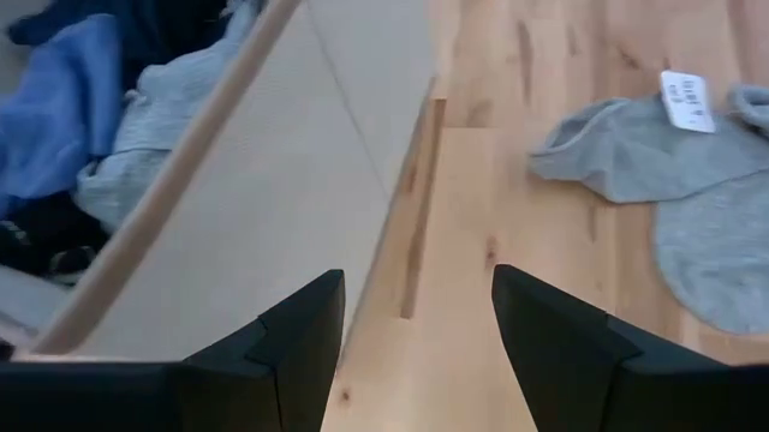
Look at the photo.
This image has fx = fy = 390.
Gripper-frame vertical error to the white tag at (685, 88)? The gripper should go 5.0 cm up.
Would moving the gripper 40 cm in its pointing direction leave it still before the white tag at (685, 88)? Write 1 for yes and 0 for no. 0
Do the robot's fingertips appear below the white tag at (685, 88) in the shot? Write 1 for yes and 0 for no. 1.
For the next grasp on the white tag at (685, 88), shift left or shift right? My answer: right.
